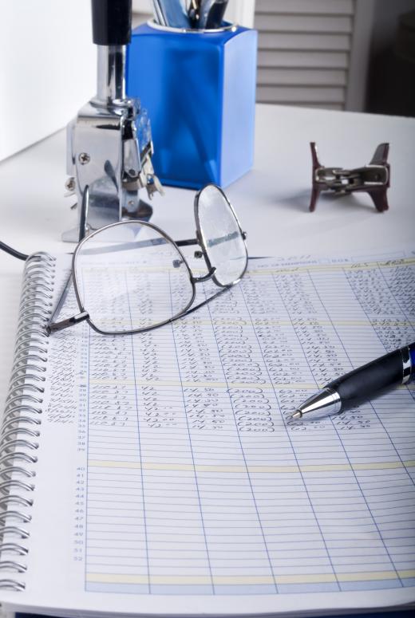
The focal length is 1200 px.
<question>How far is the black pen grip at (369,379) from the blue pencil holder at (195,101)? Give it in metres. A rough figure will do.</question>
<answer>0.29</answer>
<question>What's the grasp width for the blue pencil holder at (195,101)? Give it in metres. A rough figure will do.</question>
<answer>0.07</answer>
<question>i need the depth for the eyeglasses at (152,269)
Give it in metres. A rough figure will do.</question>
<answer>0.70</answer>
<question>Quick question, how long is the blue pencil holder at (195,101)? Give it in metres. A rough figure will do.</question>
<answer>0.11</answer>
